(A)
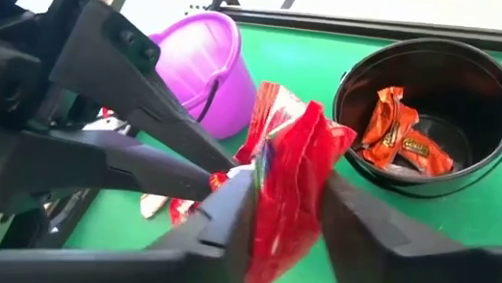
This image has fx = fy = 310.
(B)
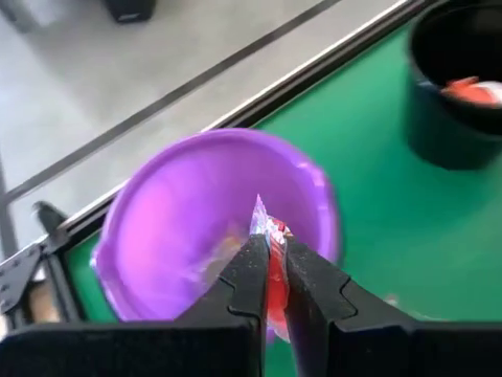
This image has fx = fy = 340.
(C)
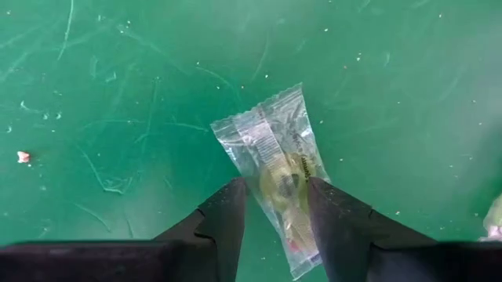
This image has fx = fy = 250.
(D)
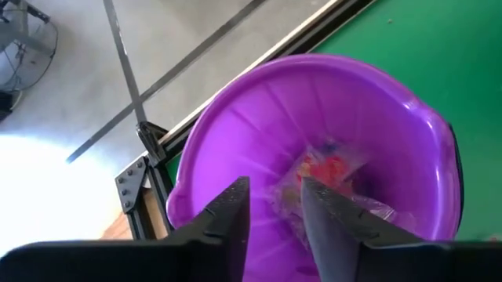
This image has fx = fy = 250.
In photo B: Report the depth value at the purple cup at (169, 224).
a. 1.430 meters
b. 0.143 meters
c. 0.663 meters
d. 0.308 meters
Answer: d. 0.308 meters
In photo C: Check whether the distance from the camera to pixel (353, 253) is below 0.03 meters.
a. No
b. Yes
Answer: a. No
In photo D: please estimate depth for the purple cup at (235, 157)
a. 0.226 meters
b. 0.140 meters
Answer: a. 0.226 meters
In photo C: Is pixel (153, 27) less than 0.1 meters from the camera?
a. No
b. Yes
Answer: b. Yes
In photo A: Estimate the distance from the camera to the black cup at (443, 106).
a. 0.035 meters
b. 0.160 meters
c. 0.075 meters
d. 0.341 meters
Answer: d. 0.341 meters
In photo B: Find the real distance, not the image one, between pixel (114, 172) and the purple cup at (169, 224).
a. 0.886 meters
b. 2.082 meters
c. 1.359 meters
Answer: c. 1.359 meters
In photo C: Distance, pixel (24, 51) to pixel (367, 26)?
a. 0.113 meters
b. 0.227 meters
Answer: a. 0.113 meters
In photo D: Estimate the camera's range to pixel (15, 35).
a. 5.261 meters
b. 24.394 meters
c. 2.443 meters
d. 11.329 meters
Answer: c. 2.443 meters
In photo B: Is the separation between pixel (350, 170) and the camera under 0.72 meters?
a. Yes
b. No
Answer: a. Yes
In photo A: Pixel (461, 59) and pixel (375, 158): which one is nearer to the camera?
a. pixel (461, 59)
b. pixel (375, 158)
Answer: a. pixel (461, 59)
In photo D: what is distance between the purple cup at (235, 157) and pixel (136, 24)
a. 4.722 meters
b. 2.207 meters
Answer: b. 2.207 meters
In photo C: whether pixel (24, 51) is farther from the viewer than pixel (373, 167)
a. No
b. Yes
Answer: a. No
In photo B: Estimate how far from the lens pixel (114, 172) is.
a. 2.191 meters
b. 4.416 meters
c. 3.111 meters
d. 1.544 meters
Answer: d. 1.544 meters
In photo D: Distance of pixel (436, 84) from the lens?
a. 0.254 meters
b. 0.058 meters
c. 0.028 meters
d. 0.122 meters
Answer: a. 0.254 meters
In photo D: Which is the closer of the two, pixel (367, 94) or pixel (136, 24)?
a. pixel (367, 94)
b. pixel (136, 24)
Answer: a. pixel (367, 94)
